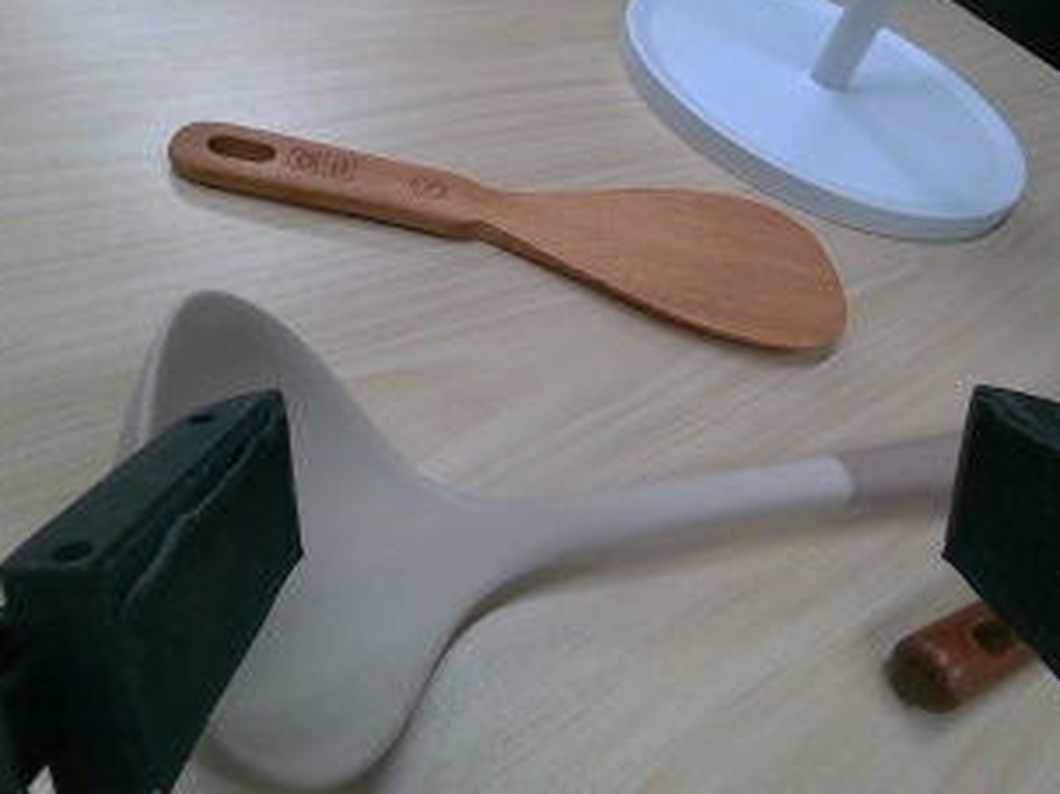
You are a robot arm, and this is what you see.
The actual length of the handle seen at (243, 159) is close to 9.6 cm.
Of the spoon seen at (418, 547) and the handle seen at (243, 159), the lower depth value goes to the spoon.
